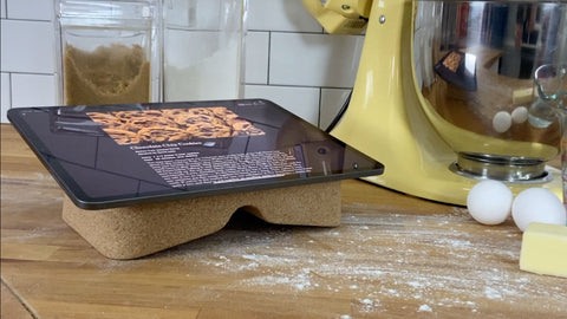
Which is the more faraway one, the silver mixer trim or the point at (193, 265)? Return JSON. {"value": "silver mixer trim"}
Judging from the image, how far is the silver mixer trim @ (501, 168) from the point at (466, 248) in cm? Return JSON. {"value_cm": 16.9}
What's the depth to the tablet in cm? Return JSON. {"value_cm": 85.8}
